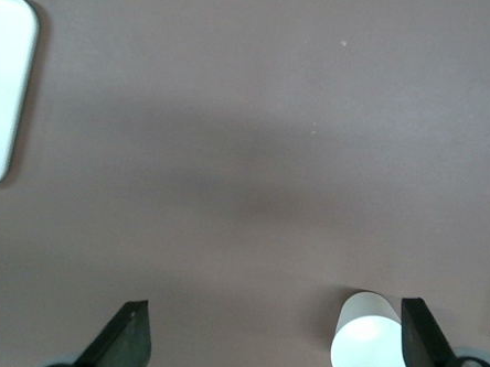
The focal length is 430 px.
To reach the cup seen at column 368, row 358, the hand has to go right.
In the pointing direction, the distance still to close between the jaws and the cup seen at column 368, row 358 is 23.8 cm.
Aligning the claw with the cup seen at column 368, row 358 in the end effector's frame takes 7.7 cm right and 17.6 cm down.
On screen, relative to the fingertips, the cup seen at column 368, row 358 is lower.
